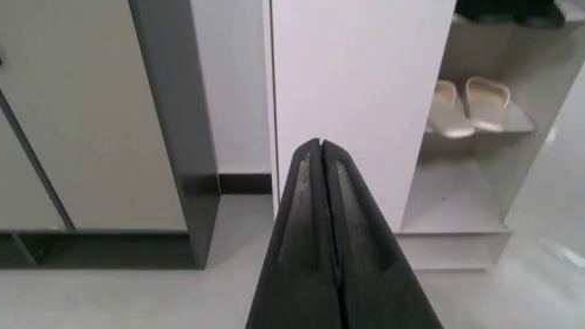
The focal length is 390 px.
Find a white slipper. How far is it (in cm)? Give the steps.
Location: (488, 94)
Opposite edges: (467, 100), (505, 108)
Size in the image = sqrt((505 - 467)^2 + (108 - 100)^2) = 39 px
True size: about 6.8 cm
Distance = focal length * true size / size in the image = 390 * 6.8 / 39 = 68.0 cm
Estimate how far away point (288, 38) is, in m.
0.504
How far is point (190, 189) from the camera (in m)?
0.741
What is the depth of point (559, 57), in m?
0.604
